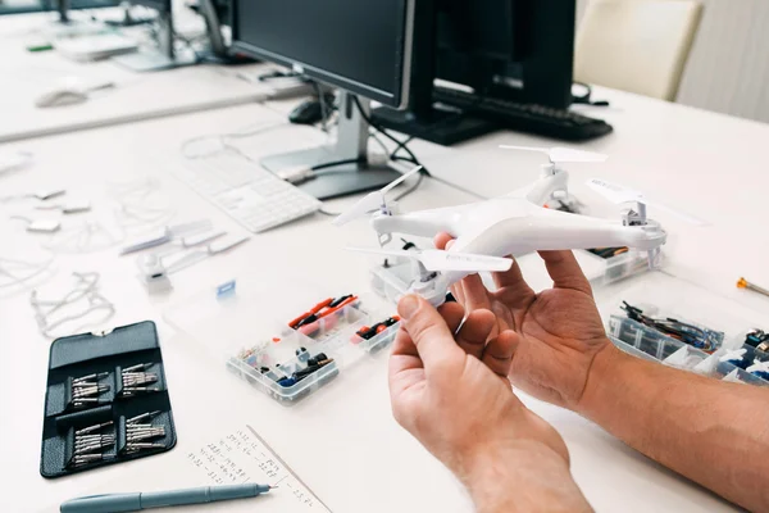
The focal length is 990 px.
farther of the white keyboard located at <246, 191> and the screwdriver bit holder	the white keyboard
the plastic organizer box located at <276, 343> or the black keyboard located at <526, 116> nearer camera	the plastic organizer box
the plastic organizer box located at <276, 343> length	0.2 metres
the screwdriver bit holder located at <105, 400> distance from the white keyboard located at <246, 191>	0.4 metres
